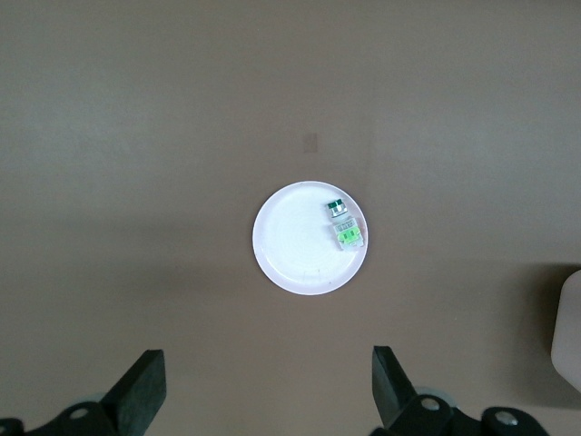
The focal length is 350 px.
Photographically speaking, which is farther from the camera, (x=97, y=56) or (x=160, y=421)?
(x=160, y=421)

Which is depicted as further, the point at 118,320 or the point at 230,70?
the point at 118,320

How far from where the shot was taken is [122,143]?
562mm

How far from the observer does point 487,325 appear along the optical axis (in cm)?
59.3

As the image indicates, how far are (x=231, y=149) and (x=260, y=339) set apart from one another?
32.1cm

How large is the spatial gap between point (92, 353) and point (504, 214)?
2.412 feet

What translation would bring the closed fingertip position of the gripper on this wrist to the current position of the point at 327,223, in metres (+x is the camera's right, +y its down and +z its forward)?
(0.065, -0.059, 0.407)

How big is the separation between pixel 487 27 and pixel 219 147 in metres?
0.46

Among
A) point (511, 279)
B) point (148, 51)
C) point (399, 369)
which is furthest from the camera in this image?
point (511, 279)

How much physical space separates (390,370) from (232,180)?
1.564 feet

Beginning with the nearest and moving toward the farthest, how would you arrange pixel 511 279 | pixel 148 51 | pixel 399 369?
1. pixel 399 369
2. pixel 148 51
3. pixel 511 279

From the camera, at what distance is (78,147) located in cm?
56.4

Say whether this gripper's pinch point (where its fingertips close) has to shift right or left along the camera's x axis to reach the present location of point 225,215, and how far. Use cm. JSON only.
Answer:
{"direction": "left", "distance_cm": 10.1}

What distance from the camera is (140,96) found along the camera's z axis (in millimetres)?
553

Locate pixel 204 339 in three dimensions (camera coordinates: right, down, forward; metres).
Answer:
(-0.152, 0.201, 0.600)

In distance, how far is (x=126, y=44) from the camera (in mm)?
544

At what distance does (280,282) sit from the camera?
580 millimetres

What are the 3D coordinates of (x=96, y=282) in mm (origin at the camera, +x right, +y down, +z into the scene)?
(-333, 101, 590)

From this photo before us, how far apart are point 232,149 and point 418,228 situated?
12.84 inches

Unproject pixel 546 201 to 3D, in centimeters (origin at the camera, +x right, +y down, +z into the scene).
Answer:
(41.2, -3.4, 56.7)

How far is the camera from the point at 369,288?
0.59 meters

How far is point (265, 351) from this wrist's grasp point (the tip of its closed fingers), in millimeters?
468

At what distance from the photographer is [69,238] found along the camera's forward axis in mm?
581

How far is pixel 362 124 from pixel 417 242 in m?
0.21

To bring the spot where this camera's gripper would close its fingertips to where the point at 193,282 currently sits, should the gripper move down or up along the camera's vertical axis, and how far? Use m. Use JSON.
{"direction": "down", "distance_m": 0.040}

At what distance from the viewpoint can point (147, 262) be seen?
58.5cm
